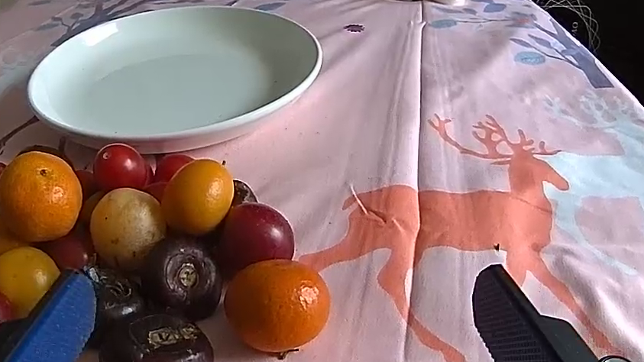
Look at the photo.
Query: If the orange at pixel (276, 303) is towed to the right on screen, is it being pulled toward the dark brown fruit at pixel (162, 354)?
Result: no
Query: If the image were flipped so that up becomes down, which side of the dark brown fruit at pixel (162, 354) would the orange at pixel (276, 303) be on, left or right?
Result: right
Query: If the gripper is at the image centre, which way, right or left, must it move in the image to reach the white plate at pixel (196, 75)?
Result: left
